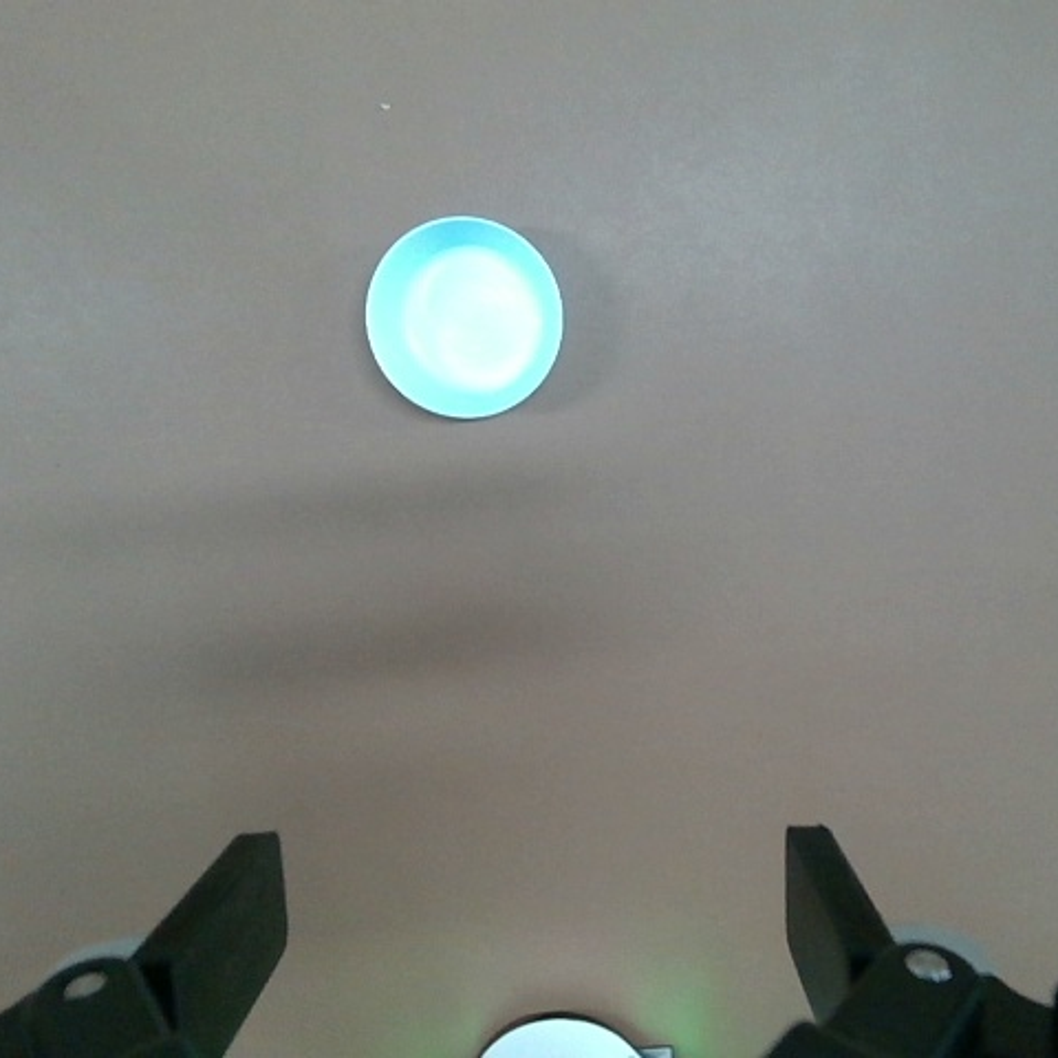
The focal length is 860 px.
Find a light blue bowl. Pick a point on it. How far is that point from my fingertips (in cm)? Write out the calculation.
Where the fingertips would meet: pixel (535, 843), depth ≈ 16.4 cm
Light blue bowl: pixel (466, 298), depth ≈ 54.6 cm
Ahead = object depth - fingertip depth = 54.6 - 16.4 = 38.2 cm
Right of the fingertips ≈ -7.0 cm
Down from the fingertips ≈ -21.0 cm
Total distance = sqrt(ahead^2 + right^2 + down^2) = sqrt(38.2^2 + (-7.0)^2 + (-21.0)^2) = 44.2 cm
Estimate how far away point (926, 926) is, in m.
0.657
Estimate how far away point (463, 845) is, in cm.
63.7
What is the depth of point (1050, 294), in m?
0.556
